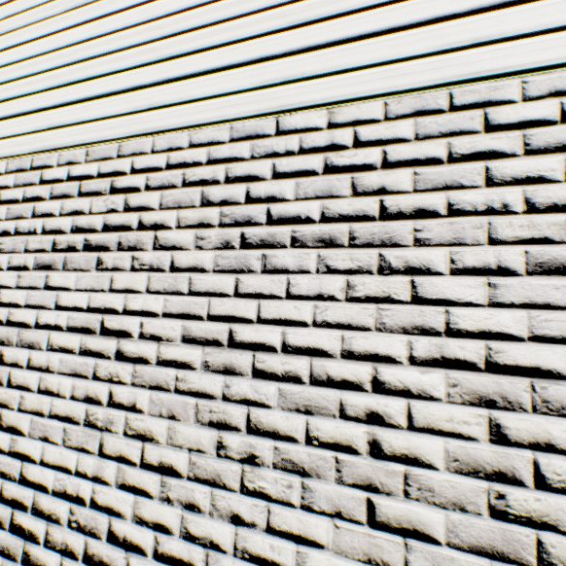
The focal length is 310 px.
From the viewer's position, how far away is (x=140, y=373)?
4.99 feet

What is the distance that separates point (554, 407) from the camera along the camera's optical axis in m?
1.02

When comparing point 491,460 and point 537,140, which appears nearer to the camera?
point 491,460

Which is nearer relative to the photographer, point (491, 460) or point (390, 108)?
point (491, 460)

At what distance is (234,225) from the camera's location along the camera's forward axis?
5.07ft

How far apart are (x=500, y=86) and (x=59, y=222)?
2.40m

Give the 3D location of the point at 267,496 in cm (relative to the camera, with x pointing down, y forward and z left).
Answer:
(86, 122, 6)

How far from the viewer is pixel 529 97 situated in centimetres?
126

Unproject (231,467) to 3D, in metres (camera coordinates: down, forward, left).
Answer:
(0.78, 1.29, 0.22)

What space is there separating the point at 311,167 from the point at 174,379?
120 cm

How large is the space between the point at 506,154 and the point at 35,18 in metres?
3.49

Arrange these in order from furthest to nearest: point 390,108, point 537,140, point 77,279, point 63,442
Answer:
point 77,279
point 63,442
point 390,108
point 537,140

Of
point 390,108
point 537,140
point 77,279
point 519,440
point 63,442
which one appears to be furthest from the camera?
point 77,279

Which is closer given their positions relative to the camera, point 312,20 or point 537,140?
point 537,140

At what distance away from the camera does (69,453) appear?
1.55m

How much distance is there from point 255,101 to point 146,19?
1.15 m

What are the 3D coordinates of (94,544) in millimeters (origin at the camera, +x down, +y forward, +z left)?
(1225, 1396, 883)

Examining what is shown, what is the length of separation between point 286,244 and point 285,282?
0.18 meters

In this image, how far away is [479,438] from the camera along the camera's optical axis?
1.06 metres

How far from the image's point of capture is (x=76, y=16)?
2348 millimetres

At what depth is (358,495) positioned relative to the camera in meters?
1.13

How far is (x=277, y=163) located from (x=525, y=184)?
1022 mm

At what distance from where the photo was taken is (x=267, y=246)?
1.46 metres
